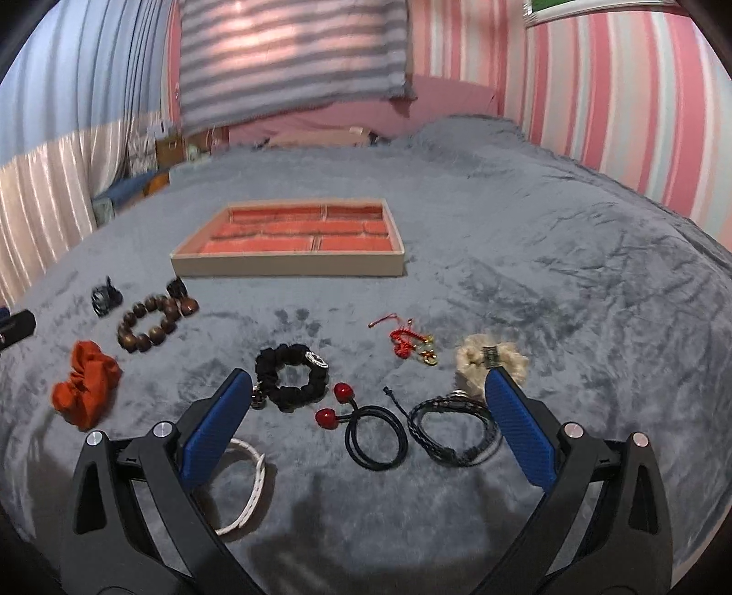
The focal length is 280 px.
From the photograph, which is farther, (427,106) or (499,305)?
(427,106)

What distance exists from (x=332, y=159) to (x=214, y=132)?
4.447 ft

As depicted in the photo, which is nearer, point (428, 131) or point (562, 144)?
point (562, 144)

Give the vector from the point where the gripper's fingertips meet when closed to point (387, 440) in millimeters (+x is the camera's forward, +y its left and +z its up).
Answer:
(64, -15, -77)

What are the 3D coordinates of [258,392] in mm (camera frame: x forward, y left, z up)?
(212, 89, -83)

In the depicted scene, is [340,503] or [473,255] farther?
[473,255]

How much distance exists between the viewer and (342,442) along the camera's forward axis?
19.0cm

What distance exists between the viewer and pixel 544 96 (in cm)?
111.0

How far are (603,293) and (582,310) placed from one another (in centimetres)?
5.6

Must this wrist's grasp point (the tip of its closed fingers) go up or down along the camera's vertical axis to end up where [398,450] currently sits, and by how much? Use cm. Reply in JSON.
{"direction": "down", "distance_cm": 8.1}

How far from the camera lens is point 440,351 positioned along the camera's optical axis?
10.61 inches

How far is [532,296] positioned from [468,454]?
0.801 feet

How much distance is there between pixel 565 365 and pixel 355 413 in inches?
8.79

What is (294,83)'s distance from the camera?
1.53 m

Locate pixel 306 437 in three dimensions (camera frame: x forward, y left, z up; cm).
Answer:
(19.1, 4.5, -11.1)

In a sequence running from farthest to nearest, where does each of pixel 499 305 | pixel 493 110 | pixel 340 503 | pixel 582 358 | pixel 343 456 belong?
pixel 493 110 > pixel 499 305 > pixel 582 358 > pixel 343 456 > pixel 340 503

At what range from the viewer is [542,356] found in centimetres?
25.6

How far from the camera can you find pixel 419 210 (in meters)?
0.61

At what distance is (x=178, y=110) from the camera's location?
63.87 inches

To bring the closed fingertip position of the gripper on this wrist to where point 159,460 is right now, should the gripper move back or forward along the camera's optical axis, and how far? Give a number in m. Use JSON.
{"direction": "back", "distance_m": 0.080}

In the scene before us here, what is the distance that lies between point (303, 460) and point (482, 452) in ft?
0.44

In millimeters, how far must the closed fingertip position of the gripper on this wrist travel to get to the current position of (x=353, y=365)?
128

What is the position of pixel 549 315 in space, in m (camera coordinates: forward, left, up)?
(0.302, -0.231, -0.030)

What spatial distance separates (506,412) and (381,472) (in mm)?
123

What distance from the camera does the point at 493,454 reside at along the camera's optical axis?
172 millimetres

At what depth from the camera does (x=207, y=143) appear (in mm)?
1765

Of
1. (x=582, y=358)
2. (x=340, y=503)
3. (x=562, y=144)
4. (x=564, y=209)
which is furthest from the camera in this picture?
(x=562, y=144)
